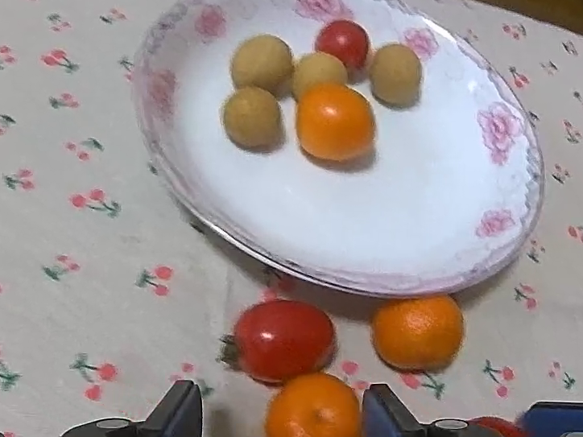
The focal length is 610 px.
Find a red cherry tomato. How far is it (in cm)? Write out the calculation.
Pixel: (280, 341)
Endpoints: (228, 335), (333, 348)
Span in the image = √((333 - 228)² + (348 - 335)²) = 106 px
Actual span ≈ 3.7 cm
Distance from the camera = focal length × actual span / span in the image = 610 × 3.7 / 106 = 21.3 cm
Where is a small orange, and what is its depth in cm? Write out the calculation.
Pixel: (415, 334)
Endpoints: (373, 341), (464, 328)
Span in the image = √((464 - 373)² + (341 - 328)²) = 92 px
Actual span ≈ 3.4 cm
Distance from the camera = focal length × actual span / span in the image = 610 × 3.4 / 92 = 22.5 cm
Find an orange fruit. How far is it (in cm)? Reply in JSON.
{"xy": [312, 418], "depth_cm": 18.7}
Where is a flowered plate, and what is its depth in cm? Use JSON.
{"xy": [446, 199], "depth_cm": 27.0}
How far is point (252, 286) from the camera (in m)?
0.23
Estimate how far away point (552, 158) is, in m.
0.32
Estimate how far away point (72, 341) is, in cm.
20.1
